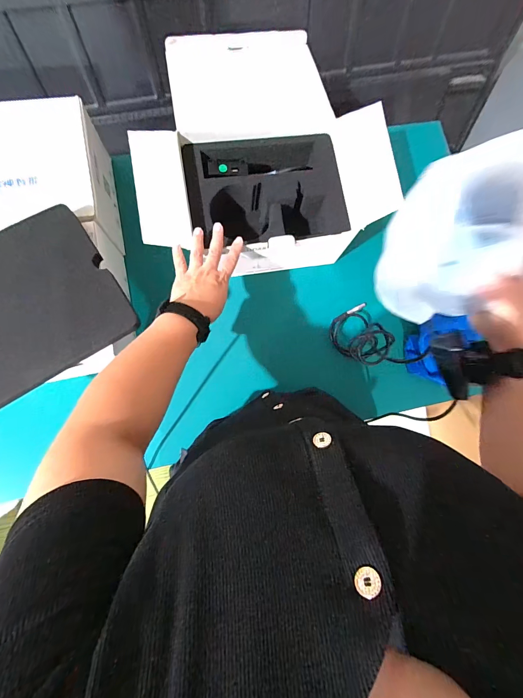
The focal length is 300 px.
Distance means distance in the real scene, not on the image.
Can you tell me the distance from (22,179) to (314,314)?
51.3 cm

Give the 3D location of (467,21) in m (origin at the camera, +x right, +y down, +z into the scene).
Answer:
(0.507, -0.806, 0.744)

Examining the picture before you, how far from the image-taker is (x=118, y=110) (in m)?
0.724

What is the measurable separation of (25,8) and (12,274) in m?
0.590

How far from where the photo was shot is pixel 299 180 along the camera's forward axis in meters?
0.519

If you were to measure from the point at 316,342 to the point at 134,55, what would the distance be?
748mm

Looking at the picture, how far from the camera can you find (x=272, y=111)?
0.530 metres

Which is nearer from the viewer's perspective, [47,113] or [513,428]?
[513,428]

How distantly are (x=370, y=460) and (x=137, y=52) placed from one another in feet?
3.060

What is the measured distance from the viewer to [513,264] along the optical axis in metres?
0.234

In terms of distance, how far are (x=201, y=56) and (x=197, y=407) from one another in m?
0.623

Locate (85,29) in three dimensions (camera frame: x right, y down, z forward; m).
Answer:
(-0.360, -0.651, 0.616)

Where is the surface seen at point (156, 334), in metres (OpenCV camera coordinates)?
(-0.109, -0.016, 0.314)

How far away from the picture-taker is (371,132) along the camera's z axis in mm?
501

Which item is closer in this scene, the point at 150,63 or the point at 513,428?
the point at 513,428

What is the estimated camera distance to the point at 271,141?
521 millimetres

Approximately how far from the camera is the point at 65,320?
40.4 centimetres

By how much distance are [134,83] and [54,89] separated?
6.70 inches

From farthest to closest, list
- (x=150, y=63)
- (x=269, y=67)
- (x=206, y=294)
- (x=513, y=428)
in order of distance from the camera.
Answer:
(x=150, y=63) → (x=269, y=67) → (x=206, y=294) → (x=513, y=428)

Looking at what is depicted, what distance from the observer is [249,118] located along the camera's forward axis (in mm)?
524

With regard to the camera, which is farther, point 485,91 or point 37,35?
point 485,91

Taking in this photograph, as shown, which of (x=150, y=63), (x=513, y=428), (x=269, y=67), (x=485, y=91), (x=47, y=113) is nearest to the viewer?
(x=513, y=428)

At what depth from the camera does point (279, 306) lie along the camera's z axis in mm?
597
